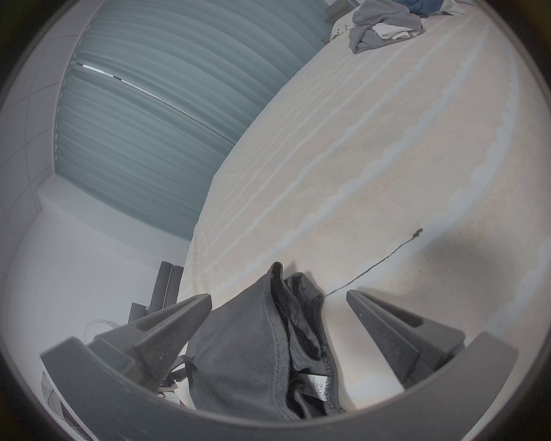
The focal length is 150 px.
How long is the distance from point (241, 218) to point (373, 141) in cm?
26.4

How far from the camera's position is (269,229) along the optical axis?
0.215 m

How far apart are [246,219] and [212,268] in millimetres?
154

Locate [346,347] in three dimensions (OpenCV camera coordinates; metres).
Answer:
(0.050, 0.089, 0.079)

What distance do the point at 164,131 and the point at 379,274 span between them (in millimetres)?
1760

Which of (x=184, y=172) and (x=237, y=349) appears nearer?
(x=237, y=349)

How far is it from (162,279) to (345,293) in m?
2.202

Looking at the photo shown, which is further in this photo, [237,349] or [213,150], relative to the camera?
[213,150]

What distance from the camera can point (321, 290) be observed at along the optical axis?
0.385ft

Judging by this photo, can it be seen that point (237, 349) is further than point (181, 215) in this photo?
No

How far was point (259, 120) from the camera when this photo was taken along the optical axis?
0.759 metres

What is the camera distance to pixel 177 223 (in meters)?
1.873

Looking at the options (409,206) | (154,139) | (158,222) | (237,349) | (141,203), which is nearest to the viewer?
(409,206)

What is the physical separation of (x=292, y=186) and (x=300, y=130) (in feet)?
0.490

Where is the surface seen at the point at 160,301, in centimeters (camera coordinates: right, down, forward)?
(-137.6, 96.5, 137.0)

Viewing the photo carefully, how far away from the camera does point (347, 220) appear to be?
126 millimetres

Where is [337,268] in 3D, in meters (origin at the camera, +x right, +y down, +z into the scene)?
(0.051, 0.039, 0.115)

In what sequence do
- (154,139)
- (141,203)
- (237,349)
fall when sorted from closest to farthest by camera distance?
1. (237,349)
2. (154,139)
3. (141,203)

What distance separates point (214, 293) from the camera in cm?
27.1

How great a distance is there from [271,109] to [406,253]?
0.865 m

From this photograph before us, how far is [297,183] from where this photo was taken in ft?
0.688

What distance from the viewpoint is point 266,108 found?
0.870 metres

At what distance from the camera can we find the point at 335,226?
0.133 meters
